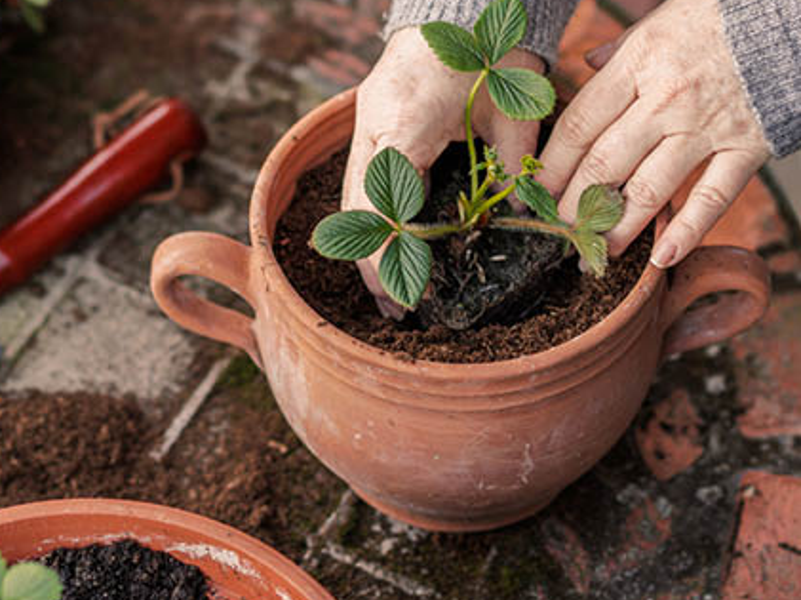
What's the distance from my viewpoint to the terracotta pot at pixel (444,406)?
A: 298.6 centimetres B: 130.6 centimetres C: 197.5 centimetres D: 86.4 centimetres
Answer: D: 86.4 centimetres
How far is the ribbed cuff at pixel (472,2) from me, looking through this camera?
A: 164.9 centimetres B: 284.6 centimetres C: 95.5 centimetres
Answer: C: 95.5 centimetres
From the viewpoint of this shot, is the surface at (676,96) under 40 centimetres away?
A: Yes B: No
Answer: B: No
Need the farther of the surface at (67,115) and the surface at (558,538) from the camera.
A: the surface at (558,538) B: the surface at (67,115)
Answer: B: the surface at (67,115)
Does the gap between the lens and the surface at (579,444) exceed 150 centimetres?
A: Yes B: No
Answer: B: No
